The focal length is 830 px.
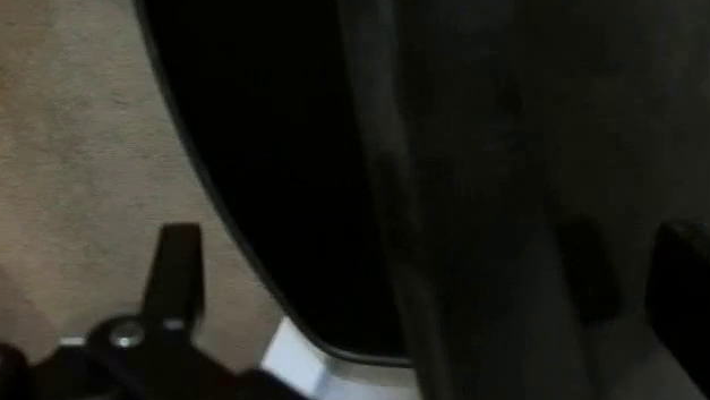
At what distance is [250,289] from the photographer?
1276mm

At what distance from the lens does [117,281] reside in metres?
1.337

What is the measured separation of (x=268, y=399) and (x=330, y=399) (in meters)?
0.529

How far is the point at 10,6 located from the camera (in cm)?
113.3

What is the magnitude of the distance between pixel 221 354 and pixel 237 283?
6.04 inches

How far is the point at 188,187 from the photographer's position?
1.210 metres

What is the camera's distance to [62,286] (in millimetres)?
1369

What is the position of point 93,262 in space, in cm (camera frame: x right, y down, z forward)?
(-42.8, 10.2, 132.7)

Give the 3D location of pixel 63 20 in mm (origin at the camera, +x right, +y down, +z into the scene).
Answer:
(-406, -250, 1122)

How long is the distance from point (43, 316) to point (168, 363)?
1419mm

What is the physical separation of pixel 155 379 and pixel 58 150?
121.4 cm

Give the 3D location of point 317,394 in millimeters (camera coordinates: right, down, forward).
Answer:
(-28, 143, 613)

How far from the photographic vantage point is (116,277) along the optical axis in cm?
133.1

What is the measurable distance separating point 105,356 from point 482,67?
7.8 cm

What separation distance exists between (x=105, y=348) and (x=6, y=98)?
1.220 m

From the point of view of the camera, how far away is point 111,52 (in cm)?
112.9

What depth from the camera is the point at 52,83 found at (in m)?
1.178

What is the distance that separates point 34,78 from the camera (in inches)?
46.57
